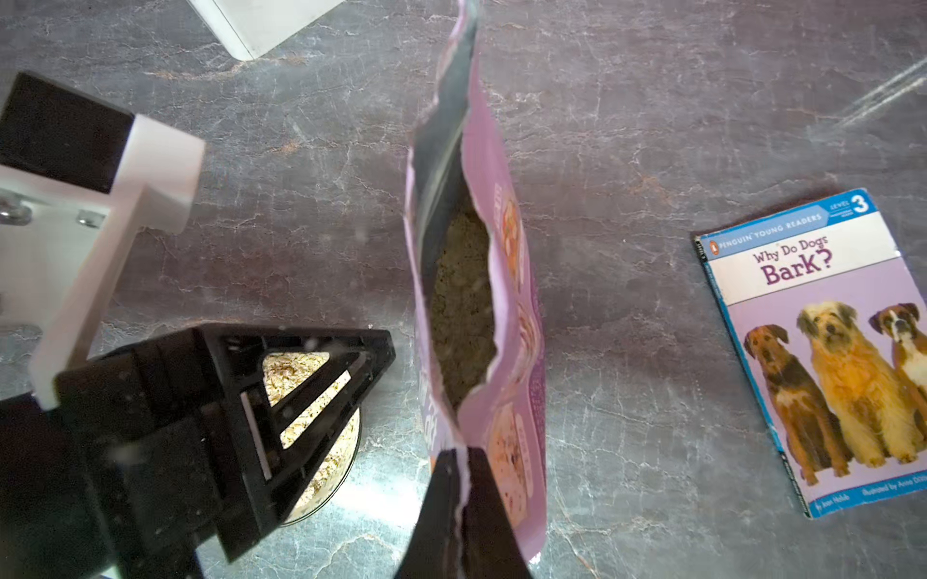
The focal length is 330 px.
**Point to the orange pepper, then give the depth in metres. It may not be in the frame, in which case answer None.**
None

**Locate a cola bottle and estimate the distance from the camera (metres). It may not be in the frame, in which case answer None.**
None

**The gripper tips — how far from the flat blue book? It may not be in the frame, in which case answer None.**
0.364 m

